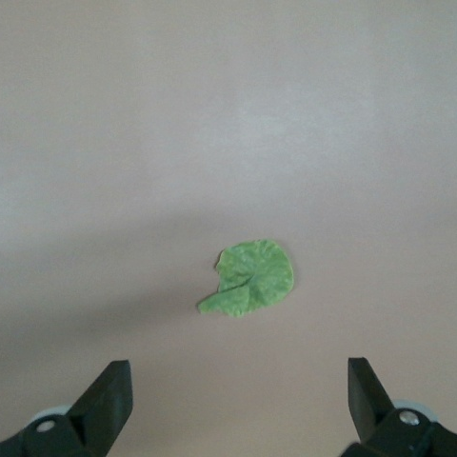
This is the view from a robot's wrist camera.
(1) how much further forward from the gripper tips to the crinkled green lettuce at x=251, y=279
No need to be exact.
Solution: Approx. 38 cm.
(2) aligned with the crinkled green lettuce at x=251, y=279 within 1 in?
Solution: No
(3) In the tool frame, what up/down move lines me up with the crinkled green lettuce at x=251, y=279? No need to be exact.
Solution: Down: 6 cm.
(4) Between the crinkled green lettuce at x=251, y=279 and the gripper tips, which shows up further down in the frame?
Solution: The gripper tips.
